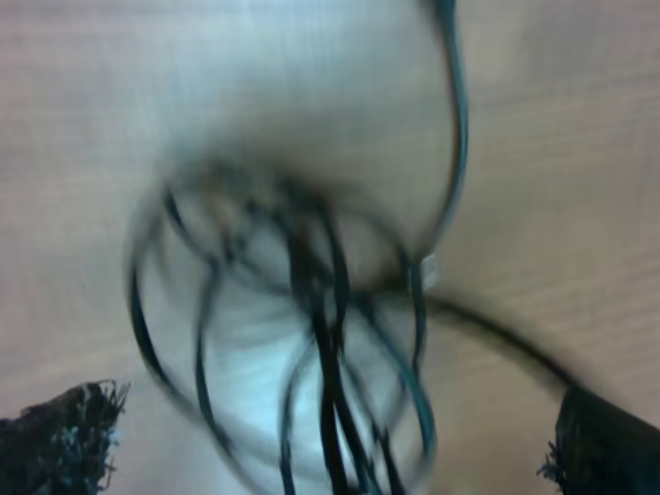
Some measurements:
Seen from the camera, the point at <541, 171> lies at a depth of twenty centimetres.
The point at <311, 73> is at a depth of eighteen centimetres.
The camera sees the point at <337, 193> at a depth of nineteen centimetres.
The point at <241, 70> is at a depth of eighteen centimetres.
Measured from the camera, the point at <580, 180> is twenty centimetres away.
